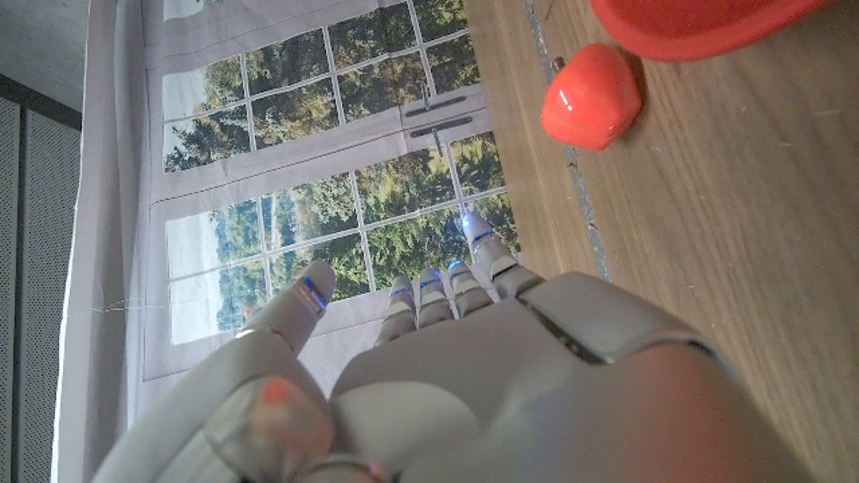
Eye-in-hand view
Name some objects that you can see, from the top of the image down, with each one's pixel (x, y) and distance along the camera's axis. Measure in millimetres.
- glossy red plastic object: [593, 99], 192 mm
- window print curtain: [230, 148], 639 mm

